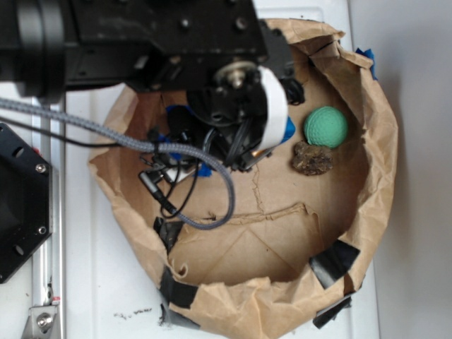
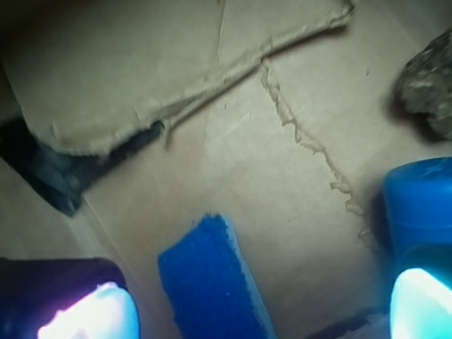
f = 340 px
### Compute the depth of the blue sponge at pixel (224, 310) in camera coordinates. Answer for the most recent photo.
The depth is 11.3 centimetres.

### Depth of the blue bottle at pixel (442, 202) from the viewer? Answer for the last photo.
Close to 9.4 centimetres.

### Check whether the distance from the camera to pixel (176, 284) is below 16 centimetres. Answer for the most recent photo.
Yes

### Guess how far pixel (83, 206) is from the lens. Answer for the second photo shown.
Maybe 14.5 centimetres.

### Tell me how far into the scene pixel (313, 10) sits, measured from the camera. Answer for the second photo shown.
13.6 centimetres from the camera.

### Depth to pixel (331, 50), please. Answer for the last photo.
Roughly 13.6 centimetres from the viewpoint.

